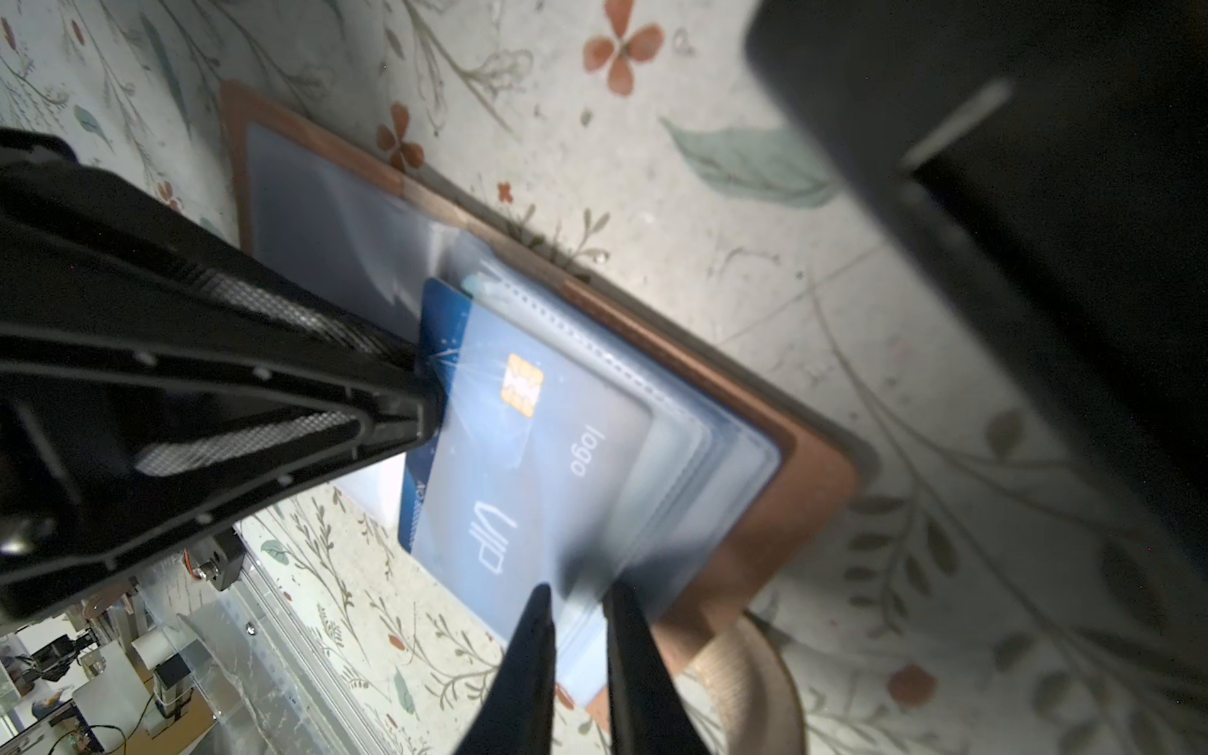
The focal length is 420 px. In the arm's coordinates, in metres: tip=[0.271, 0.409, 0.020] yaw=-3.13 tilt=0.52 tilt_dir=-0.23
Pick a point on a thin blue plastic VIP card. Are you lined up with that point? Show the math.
Thin blue plastic VIP card: at (513, 483)
Where the gripper would land: (590, 607)
Offset right in the picture ≈ -0.020 m
Offset up in the picture ≈ 0.025 m
Picture right, in the arm's axes = (cos(yaw), sin(yaw)) = (cos(-3.13), sin(-3.13)) = (-1.000, -0.012)
Picture up, in the arm's axes = (-sin(yaw), cos(yaw)) = (0.012, -1.000)
Move = offset right · picture right + offset up · picture up = -0.020 · (-1.000, -0.012) + 0.025 · (0.012, -1.000) = (0.020, -0.025) m
Target = tip + move = (0.271, 0.409) + (0.020, -0.025) = (0.291, 0.384) m
Distance to move = √(0.020² + (-0.025)²) = 0.032 m
Lined up (within 0.02 m)? 0.032 ≥ 0.02, so no
